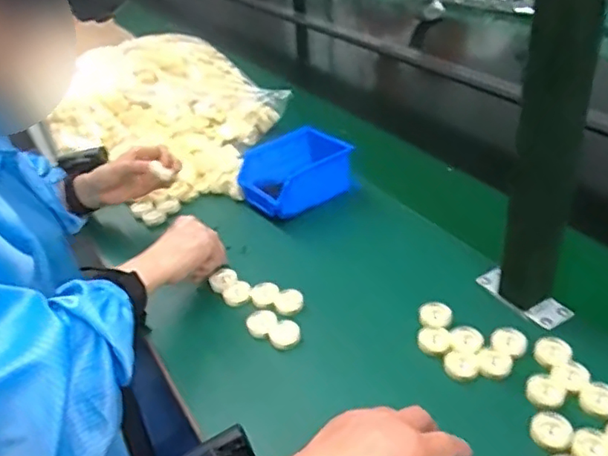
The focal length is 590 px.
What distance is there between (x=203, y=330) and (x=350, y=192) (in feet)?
0.984

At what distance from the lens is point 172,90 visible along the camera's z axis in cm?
106.7

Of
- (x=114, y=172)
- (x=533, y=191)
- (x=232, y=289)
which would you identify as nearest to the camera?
(x=533, y=191)

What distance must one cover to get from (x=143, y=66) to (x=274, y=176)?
0.415 metres

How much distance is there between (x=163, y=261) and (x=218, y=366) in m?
0.129

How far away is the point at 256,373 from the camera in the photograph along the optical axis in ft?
2.054

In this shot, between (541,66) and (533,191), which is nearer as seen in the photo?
(541,66)

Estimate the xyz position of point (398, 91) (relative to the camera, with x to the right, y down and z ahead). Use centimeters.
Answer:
(41.4, -60.1, 258.2)

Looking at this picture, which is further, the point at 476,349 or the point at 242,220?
the point at 242,220

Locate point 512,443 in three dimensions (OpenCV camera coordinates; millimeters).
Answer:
(179, 185, 504)

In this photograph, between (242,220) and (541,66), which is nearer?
(541,66)

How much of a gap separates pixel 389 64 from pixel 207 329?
2.059 meters

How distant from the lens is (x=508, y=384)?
0.553m

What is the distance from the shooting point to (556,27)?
1.586ft

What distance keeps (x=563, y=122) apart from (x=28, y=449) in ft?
1.809

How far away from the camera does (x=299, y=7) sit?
2.769m

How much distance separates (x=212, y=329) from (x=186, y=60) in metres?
0.677

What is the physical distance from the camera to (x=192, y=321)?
680 mm

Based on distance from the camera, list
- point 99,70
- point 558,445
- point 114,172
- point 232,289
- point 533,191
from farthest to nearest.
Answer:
point 99,70, point 114,172, point 232,289, point 533,191, point 558,445

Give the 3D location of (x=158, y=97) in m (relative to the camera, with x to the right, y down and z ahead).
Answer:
(-0.266, -0.239, 1.074)

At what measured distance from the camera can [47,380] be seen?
0.496 m

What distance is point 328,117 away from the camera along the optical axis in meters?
1.006

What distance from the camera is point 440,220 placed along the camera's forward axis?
3.027 ft
